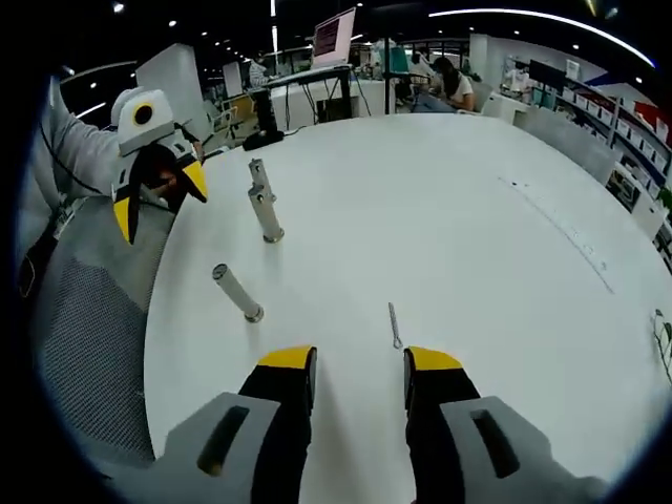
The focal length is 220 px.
- distance camera point x=473, y=315
[A] 0.350 m
[B] 0.163 m
- B
- How far is point x=253, y=268 from where the picture was taken?
[A] 0.217 m
[B] 0.135 m
- A
- Range to point x=363, y=278?
[A] 0.404 m
[B] 0.098 m
[C] 0.199 m
- C
- Find the distance between point x=216, y=352 and the camera.
[A] 0.097 m
[B] 0.154 m
[C] 0.061 m
[D] 0.246 m
- B
